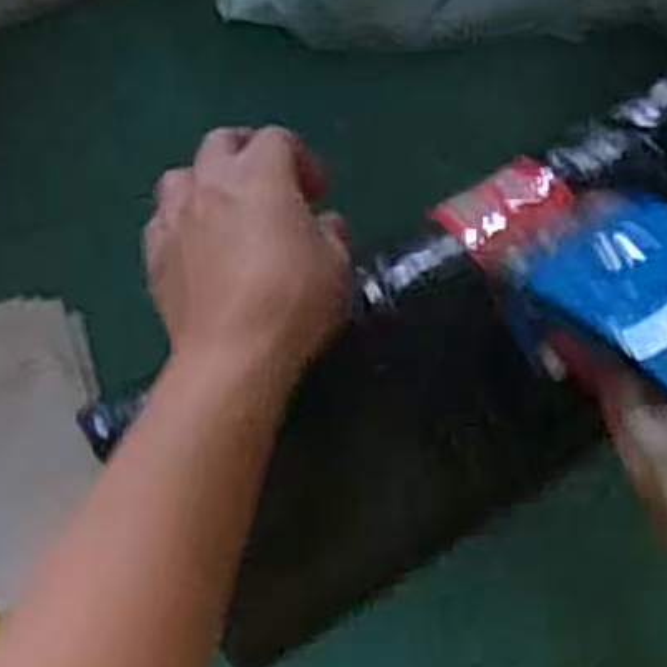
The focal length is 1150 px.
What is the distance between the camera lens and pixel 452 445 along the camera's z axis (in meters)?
0.451

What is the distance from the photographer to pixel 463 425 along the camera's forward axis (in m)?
0.452

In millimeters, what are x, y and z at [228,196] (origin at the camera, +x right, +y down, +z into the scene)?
(-36, -47, 393)

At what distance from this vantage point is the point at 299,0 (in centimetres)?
50.2

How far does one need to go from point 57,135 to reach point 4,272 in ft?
0.232

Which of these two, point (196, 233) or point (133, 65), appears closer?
point (196, 233)

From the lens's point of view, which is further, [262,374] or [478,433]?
[478,433]

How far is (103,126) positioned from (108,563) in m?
0.298

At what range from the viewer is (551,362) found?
1.386 ft

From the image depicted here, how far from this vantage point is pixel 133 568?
12.38 inches

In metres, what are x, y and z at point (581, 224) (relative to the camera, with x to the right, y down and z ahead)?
(0.092, -0.040, 0.421)

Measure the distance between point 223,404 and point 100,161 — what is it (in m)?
0.253

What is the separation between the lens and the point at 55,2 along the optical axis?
0.539 metres

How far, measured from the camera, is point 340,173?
1.947 ft

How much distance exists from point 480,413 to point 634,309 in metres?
0.119

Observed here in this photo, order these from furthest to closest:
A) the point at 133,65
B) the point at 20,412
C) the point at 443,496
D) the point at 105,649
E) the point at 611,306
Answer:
the point at 133,65
the point at 20,412
the point at 443,496
the point at 611,306
the point at 105,649

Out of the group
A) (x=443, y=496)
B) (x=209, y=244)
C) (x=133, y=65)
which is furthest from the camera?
(x=133, y=65)

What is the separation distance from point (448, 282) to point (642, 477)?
0.142 m

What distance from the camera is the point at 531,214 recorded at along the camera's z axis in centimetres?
44.5

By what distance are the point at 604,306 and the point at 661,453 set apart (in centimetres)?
5.5

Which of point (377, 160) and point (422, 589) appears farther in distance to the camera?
point (377, 160)

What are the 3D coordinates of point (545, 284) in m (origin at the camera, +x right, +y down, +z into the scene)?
(0.072, -0.017, 0.389)

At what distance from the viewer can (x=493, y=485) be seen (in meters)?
0.458
